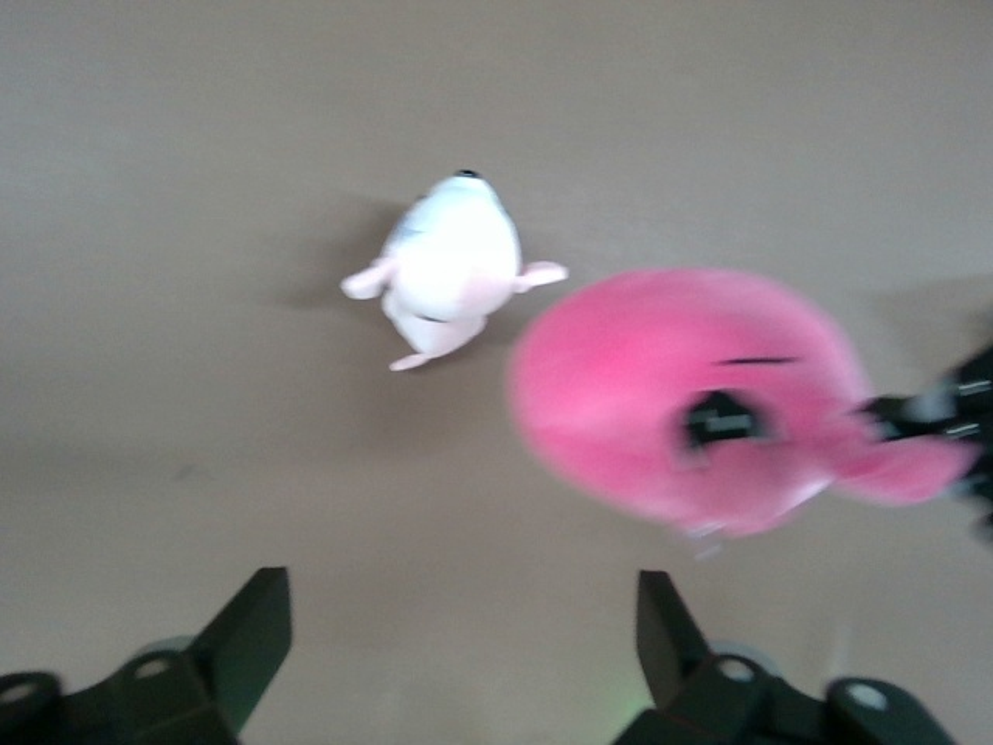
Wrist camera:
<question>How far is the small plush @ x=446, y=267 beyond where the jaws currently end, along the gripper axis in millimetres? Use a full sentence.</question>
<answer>For the fingertips to be even with the small plush @ x=446, y=267, the arm must advance 278 mm.</answer>
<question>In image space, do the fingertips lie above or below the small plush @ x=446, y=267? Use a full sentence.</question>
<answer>The fingertips appear below the small plush @ x=446, y=267 in the shot.</answer>
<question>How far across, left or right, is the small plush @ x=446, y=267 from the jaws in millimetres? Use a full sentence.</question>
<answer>The left-right offset of the small plush @ x=446, y=267 with respect to the end effector is 30 mm to the left.</answer>
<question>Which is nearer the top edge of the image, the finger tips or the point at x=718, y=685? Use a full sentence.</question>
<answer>The finger tips are closer to the top edge than the point at x=718, y=685.</answer>
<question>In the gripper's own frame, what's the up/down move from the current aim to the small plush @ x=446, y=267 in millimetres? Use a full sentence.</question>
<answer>The gripper's vertical error to the small plush @ x=446, y=267, expressed in its own frame, is 118 mm up.</answer>
